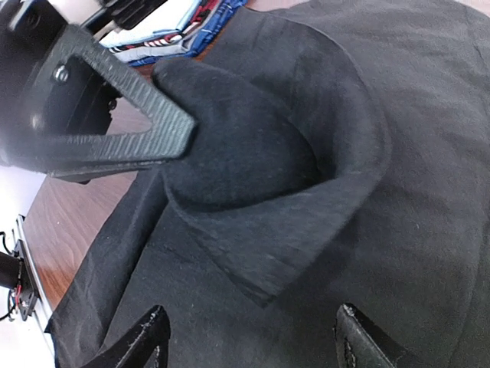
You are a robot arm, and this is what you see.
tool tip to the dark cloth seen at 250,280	0.030 meters
